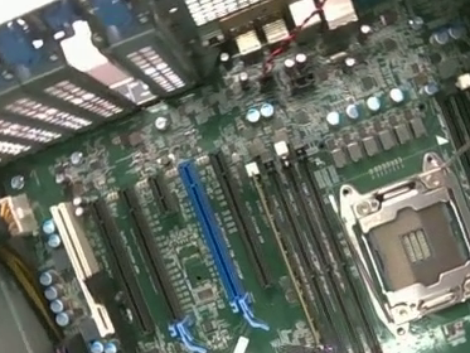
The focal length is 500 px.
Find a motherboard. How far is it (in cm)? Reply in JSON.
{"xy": [342, 198], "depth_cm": 31.2}
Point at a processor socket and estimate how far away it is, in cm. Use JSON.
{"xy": [412, 233], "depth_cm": 31.1}
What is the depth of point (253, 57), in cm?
31.0
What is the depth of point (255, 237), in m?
0.309
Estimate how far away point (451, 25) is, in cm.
30.7
